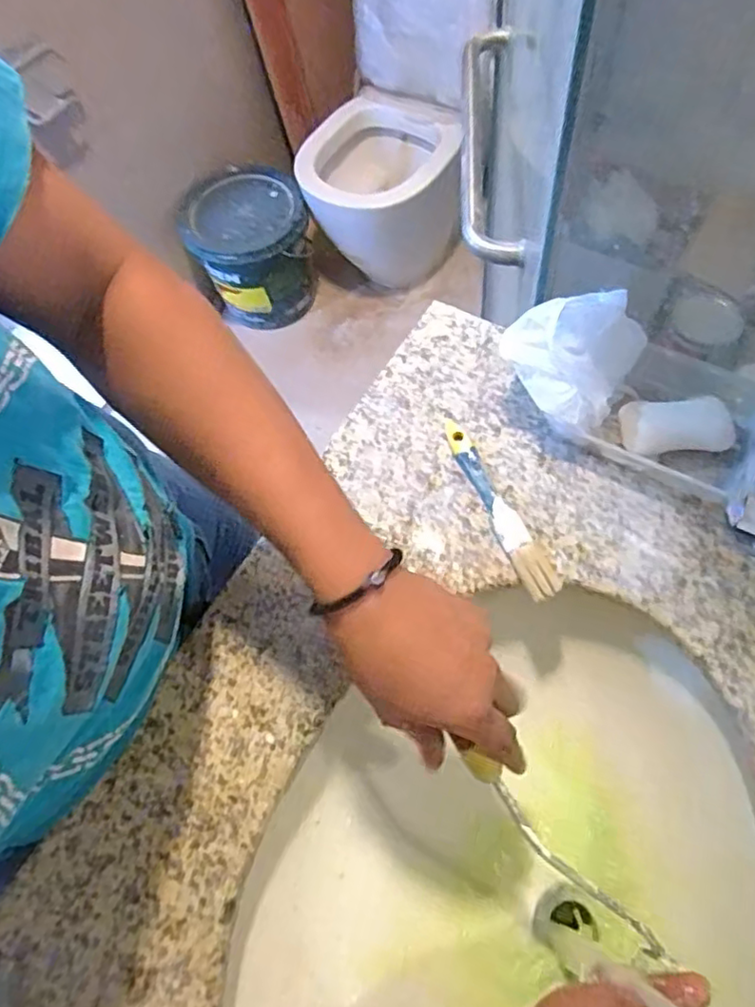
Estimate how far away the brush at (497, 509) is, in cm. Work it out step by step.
Opposite edges: (450, 421), (551, 597)
Physical size parallel to the image plane: about 17.0 cm
Apparent size = sqrt((551 - 450)^2 + (597 - 421)^2) = 203 px
Focal length: about 640 px
Distance from the camera = focal length * physical size / apparent size = 640 * 17.0 / 203 = 53.6 cm
